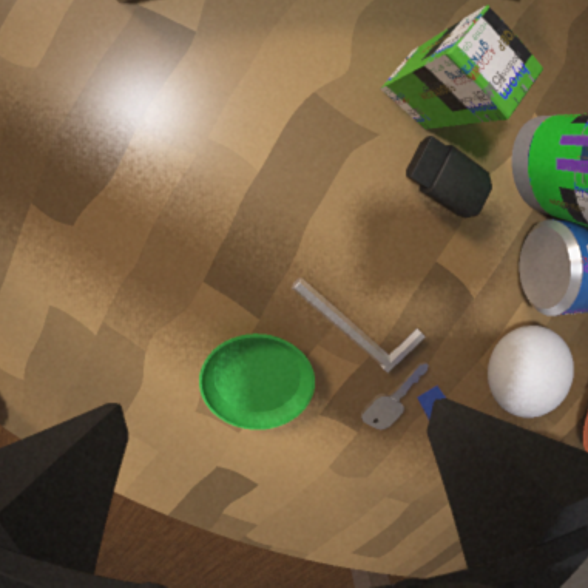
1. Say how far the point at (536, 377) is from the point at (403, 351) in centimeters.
7.9
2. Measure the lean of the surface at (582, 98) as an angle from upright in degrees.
90
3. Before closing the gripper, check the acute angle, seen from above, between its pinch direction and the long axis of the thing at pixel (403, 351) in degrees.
43
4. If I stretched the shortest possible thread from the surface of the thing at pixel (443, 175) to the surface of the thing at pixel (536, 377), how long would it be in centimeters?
7.5
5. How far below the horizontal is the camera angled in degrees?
69
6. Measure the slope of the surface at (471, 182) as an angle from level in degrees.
0
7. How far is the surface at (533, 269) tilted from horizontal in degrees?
90
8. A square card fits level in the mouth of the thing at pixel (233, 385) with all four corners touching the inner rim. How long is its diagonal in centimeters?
6.1
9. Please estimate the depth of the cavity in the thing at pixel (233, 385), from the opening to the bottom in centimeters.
0.8
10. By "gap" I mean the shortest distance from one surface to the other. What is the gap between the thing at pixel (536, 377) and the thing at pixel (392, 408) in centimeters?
3.9
